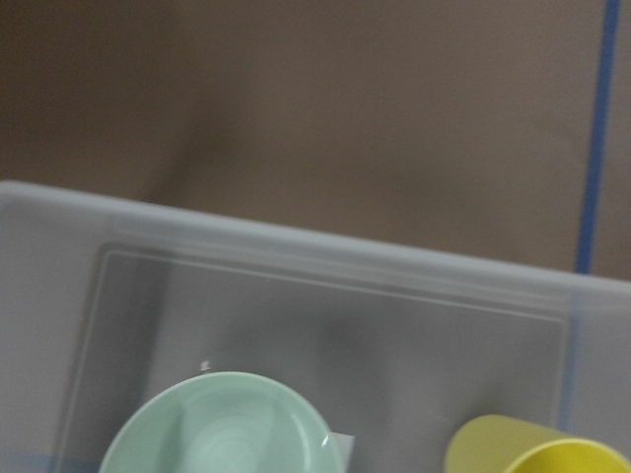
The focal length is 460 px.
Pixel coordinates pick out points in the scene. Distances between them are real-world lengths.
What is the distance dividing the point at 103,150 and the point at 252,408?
0.595 ft

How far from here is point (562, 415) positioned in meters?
0.28

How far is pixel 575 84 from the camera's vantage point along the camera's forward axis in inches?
12.11

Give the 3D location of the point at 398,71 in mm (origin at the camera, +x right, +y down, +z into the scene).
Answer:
(54, -110, 301)

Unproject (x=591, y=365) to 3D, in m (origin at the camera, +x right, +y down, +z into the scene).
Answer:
(0.171, 0.078, 0.284)

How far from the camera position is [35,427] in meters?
0.25

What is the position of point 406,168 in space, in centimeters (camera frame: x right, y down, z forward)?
(5.8, -4.6, 29.4)

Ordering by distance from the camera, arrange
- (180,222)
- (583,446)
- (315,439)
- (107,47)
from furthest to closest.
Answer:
1. (107,47)
2. (315,439)
3. (583,446)
4. (180,222)

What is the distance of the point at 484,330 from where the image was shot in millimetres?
284

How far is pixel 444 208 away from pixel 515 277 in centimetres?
10.8

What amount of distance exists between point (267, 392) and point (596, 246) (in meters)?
0.23

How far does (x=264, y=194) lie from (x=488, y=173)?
0.14m

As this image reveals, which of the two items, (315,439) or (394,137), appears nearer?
(315,439)

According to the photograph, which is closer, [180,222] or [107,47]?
[180,222]

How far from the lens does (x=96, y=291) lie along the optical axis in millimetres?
271

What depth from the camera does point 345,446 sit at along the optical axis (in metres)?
0.27

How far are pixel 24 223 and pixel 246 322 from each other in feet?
0.42

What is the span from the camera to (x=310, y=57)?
29.9 cm

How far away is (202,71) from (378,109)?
0.378ft

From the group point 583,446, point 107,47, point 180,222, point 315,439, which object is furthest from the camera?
point 107,47

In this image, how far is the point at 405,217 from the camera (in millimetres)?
290

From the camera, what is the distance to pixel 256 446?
26.7 cm

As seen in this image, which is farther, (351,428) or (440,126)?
(440,126)
